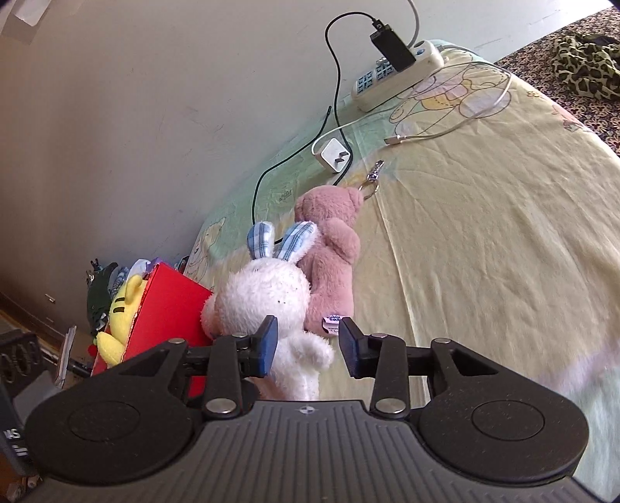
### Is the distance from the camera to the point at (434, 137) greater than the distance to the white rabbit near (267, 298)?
yes

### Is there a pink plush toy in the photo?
Yes, there is a pink plush toy lying on the sheet.

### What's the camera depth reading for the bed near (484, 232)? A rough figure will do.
18 cm

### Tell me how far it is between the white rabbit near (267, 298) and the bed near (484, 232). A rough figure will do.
16 cm

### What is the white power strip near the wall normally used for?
It is used to supply electricity to several plugged-in devices.

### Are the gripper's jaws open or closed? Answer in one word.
Open

